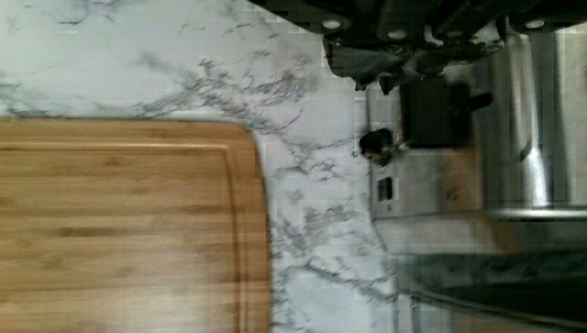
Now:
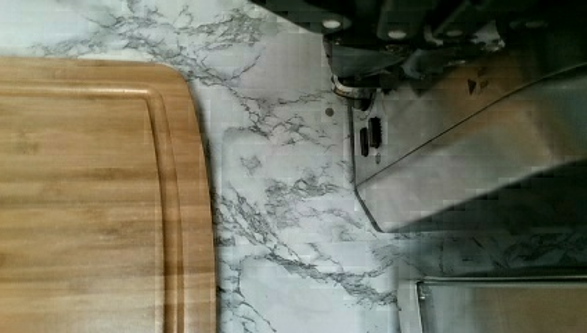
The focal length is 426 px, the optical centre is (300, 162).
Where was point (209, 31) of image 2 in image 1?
[266, 89]
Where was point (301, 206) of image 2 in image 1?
[330, 228]
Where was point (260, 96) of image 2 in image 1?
[303, 142]
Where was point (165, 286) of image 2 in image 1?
[236, 289]
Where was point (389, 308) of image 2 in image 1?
[390, 306]
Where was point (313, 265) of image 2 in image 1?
[337, 273]
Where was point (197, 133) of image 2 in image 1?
[258, 178]
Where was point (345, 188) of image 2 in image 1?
[363, 214]
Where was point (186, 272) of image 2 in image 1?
[250, 280]
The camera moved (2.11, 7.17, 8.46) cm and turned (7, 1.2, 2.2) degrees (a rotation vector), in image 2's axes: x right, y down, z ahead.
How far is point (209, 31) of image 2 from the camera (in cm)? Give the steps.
In image 1: (266, 89)
Lens distortion: small
Corrected for the turn = (266, 89) rotated by (-7, -1.2, -2.2) degrees = (256, 143)
Parallax in y = 143 − 31 = 112 px
Pixels from centre = 143 − 162 = -19 px
Depth = (focal length × move down − pixels from centre × move ahead) / parallax = (426 × 7.17 − (-19) × 8.46) / 112 = (3054.42 − (-160.74)) / 112 = 3215.16 / 112 = 28.7 cm
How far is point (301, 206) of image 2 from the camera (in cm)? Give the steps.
In image 1: (330, 228)
Lens distortion: small
Corrected for the turn = (330, 228) rotated by (-7, -1.2, -2.2) degrees = (325, 281)
Parallax in y = 281 − 206 = 75 px
Pixels from centre = 281 − 162 = 119 px
Depth = (focal length × move down − pixels from centre × move ahead) / parallax = (426 × 7.17 − 119 × 8.46) / 75 = (3054.42 − 1006.74) / 75 = 2047.68 / 75 = 27.3 cm
